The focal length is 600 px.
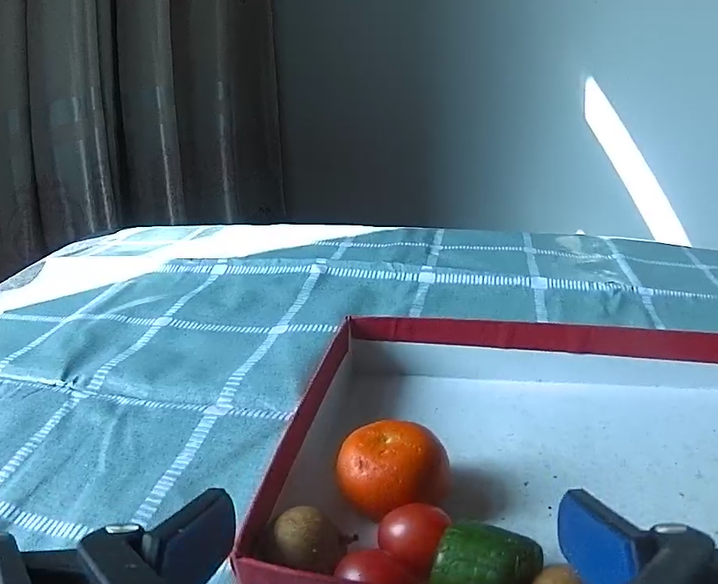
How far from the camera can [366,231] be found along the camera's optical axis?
0.630m

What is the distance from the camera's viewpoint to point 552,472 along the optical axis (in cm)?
24.7

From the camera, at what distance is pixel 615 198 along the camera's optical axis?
105.2cm

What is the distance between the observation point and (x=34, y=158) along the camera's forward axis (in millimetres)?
799

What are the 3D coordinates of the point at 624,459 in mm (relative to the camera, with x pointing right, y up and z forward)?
(124, -76, 251)

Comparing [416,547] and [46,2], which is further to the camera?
[46,2]

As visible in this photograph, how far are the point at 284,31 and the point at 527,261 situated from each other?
3.145 feet

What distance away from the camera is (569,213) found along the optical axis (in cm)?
110.6

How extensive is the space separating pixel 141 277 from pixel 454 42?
84.3 centimetres

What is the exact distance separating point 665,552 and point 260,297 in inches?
15.64

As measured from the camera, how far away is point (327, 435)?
27.4 centimetres

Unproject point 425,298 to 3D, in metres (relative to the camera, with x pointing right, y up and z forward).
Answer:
(0.050, -0.004, 0.447)

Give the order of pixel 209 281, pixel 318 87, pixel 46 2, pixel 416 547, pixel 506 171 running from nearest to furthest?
pixel 416 547, pixel 209 281, pixel 46 2, pixel 506 171, pixel 318 87

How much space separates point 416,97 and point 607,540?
3.794 feet

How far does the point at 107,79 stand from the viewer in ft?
2.934

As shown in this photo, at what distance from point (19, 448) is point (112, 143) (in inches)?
30.88

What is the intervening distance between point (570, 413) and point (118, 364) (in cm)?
27.0

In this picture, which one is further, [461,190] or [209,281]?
[461,190]

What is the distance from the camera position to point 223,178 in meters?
1.211

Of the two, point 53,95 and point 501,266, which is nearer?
point 501,266

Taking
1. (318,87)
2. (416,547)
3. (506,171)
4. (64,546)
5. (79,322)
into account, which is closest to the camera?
(416,547)

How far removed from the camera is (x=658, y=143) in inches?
38.48

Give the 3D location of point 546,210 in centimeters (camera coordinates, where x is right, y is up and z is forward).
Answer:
(36.3, 16.4, 112.7)
